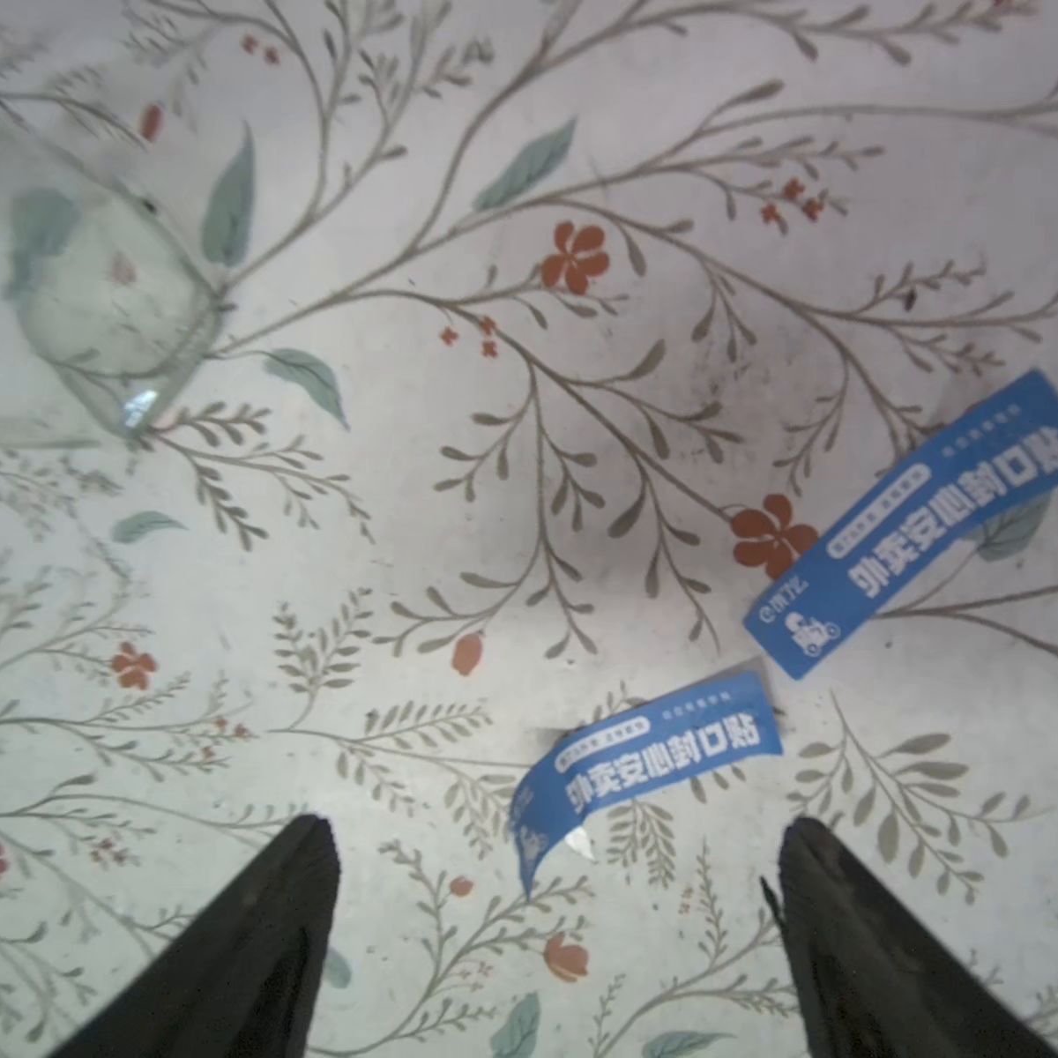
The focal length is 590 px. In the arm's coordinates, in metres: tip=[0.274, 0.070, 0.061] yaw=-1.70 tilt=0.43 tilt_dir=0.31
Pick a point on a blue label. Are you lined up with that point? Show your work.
Blue label: pixel (1013, 450)
Where the gripper would land: (600, 715)
Gap right in the picture: about 0.084 m
Gap up in the picture: about 0.061 m
Picture right, in the arm's axes = (cos(yaw), sin(yaw)) = (cos(-1.70), sin(-1.70)) = (-0.129, -0.992)
Picture up, in the arm's axes = (-sin(yaw), cos(yaw)) = (0.992, -0.129)
Move = gap right * picture right + gap up * picture up = 0.084 * (-0.129, -0.992) + 0.061 * (0.992, -0.129) = (0.050, -0.091) m
New position = tip + move = (0.274, 0.070) + (0.050, -0.091) = (0.324, -0.021) m
Distance to move = sqrt(0.050^2 + (-0.091)^2) = 0.104 m
Lined up (within 0.02 m)? 0.104 >= 0.02, so no
